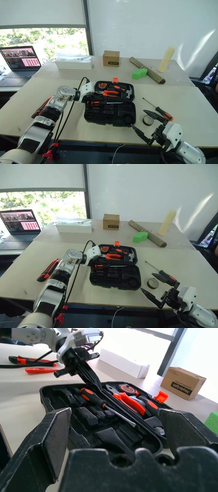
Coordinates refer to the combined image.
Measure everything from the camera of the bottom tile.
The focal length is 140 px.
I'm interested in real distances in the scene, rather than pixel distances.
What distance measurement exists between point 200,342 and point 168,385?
1.056 feet

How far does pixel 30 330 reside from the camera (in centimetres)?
28.4

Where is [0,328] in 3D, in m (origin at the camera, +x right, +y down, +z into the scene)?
(-0.207, -0.154, 0.262)

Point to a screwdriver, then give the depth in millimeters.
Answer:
(100, 402), 299 millimeters

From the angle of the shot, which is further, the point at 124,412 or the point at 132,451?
the point at 124,412

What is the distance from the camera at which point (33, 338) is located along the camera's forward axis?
298 mm

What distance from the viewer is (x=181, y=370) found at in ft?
1.90

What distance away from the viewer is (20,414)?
0.25 m

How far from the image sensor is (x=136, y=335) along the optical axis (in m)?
0.90

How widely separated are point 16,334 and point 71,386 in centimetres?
14.9

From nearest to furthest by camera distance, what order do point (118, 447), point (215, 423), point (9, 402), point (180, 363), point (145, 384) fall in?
point (118, 447) < point (9, 402) < point (215, 423) < point (145, 384) < point (180, 363)

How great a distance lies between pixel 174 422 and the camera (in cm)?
8.2

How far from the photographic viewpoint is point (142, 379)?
2.225 ft

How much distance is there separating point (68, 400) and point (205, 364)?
0.72 meters

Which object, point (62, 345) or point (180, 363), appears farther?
point (180, 363)

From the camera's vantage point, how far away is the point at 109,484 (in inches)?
1.58

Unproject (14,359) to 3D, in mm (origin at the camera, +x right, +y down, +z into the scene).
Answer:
(-295, -157, 429)

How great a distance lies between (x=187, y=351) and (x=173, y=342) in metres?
0.09
